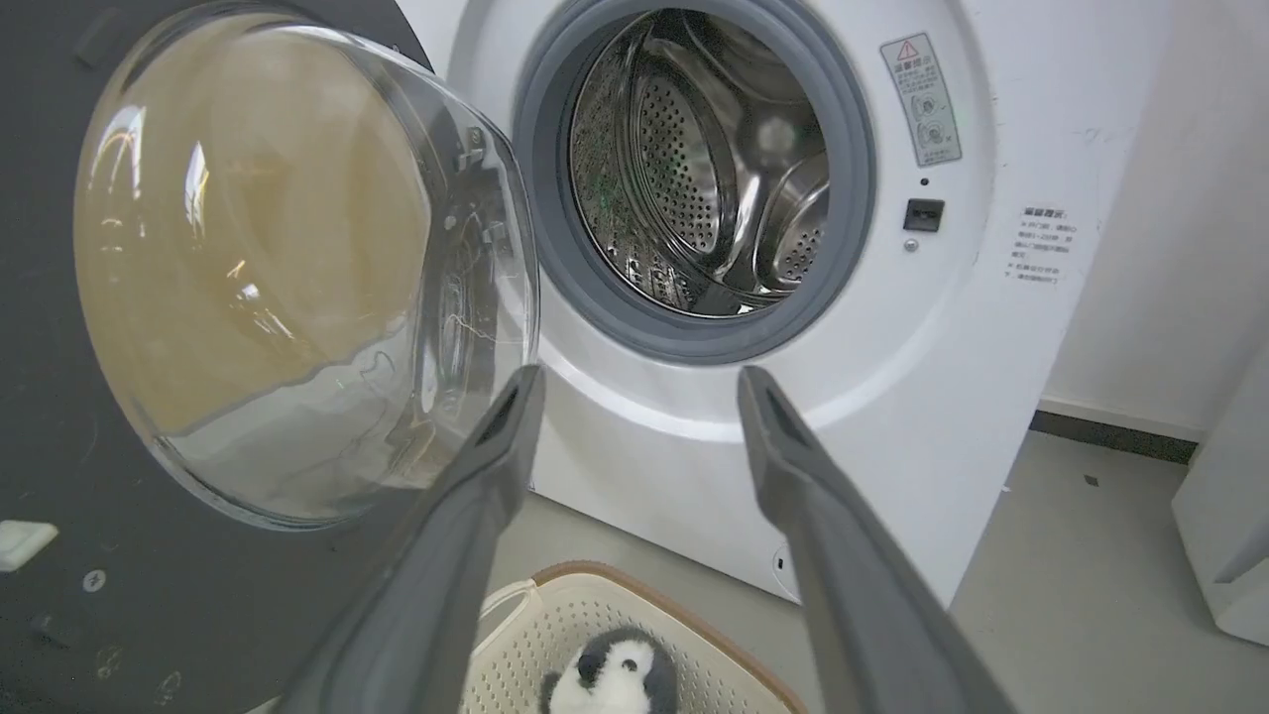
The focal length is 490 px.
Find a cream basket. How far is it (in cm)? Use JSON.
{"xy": [611, 578], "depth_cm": 47.2}
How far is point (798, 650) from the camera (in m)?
0.541
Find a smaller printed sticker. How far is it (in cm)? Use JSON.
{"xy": [1040, 243], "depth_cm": 29.0}
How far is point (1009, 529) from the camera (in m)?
0.659
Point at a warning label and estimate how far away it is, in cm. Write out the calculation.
Location: (921, 98)
Edges: (903, 38), (944, 162)
Apparent size = sqrt((944 - 903)**2 + (162 - 38)**2) = 131 px
Actual size ~ 8.0 cm
Depth = focal length * actual size / apparent size = 490 * 8.0 / 131 = 29.9 cm
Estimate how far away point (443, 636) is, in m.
0.061
